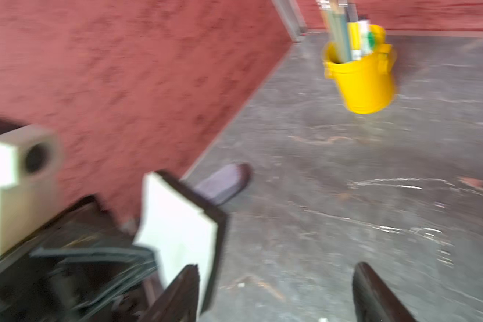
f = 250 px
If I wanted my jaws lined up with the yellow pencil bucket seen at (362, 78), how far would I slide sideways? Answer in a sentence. My estimate is 14.6 centimeters to the right.
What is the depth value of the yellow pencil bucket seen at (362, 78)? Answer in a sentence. Its depth is about 40.5 centimeters.
